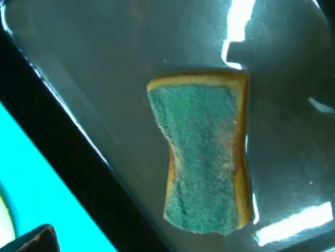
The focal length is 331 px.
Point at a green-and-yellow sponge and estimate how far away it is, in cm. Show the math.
Position in the image: (203, 148)
Edge pixels: (197, 72), (201, 233)
Apparent size = sqrt((201 - 197)**2 + (233 - 72)**2) = 161 px
Actual size ~ 9.8 cm
Depth = focal length * actual size / apparent size = 331 * 9.8 / 161 = 20.1 cm
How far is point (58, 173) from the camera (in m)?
0.208
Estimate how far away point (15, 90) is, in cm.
21.2
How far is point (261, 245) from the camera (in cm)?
22.7
